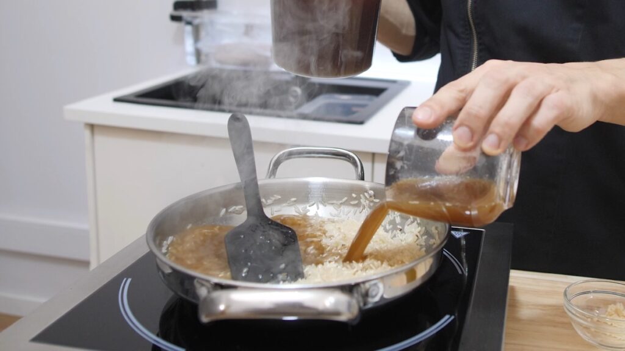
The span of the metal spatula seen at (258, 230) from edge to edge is 6.4 cm.
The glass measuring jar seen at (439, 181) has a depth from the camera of 89.6 cm.
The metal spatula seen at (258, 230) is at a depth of 102.0 cm.
